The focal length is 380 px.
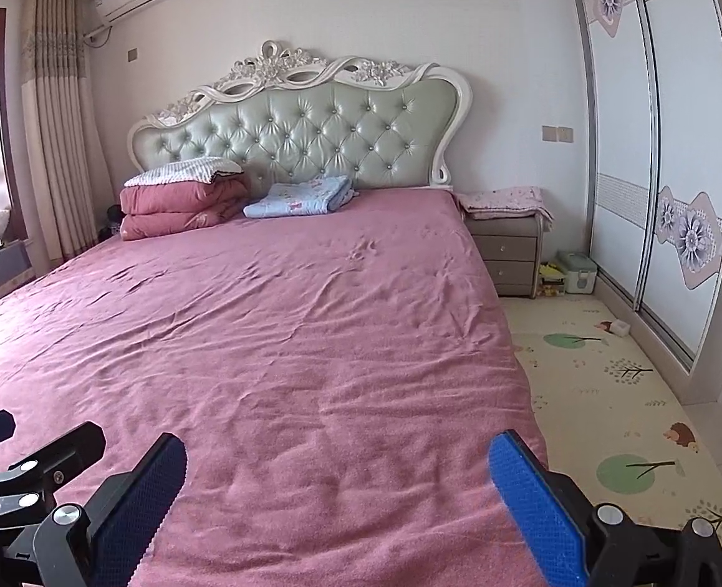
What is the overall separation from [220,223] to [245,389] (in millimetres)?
1447

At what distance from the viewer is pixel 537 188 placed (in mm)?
2037

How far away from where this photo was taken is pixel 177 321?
76.7 centimetres

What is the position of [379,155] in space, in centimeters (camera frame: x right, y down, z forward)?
(10.6, -75.3, 199.0)

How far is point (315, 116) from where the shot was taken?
1968 mm

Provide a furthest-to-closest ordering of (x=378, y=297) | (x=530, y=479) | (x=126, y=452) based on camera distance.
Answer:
(x=378, y=297) > (x=126, y=452) > (x=530, y=479)

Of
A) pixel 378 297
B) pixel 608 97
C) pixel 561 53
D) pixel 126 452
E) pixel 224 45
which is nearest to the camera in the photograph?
pixel 126 452

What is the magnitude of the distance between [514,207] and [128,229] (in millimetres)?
2037

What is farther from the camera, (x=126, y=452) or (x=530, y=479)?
(x=126, y=452)

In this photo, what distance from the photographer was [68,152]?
72.82 inches

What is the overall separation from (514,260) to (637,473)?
4.089 ft

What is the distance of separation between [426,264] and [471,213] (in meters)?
1.003

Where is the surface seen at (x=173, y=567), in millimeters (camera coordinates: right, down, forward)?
(-168, 246, 250)

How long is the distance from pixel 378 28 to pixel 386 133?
0.663 metres

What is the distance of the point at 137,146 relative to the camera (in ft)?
7.056

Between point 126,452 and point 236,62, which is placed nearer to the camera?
point 126,452

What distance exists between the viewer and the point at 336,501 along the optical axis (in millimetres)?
333

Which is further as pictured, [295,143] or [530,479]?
[295,143]

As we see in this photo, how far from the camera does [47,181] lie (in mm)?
1737

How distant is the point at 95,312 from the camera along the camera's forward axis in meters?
0.860

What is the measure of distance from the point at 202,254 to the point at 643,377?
69.68 inches

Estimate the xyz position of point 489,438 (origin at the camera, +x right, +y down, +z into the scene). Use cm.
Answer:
(15.2, 16.5, 40.4)

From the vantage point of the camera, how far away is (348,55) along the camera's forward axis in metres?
1.882
